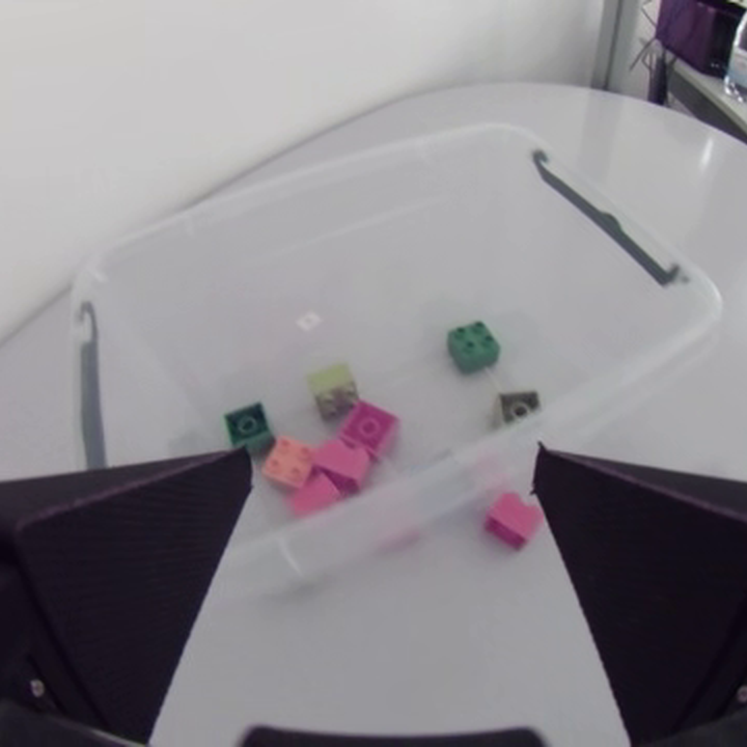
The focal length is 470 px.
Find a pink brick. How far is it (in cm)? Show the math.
Position in the image: (366, 432)
Edges: (347, 417), (392, 440)
Size in the image = sqrt((392 - 347)**2 + (440 - 417)**2) = 51 px
Physical size ~ 3.4 cm
Depth = focal length * physical size / size in the image = 470 * 3.4 / 51 = 31.3 cm
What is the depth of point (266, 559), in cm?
12.4
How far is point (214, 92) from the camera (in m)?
0.475
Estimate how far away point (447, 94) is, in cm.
71.0
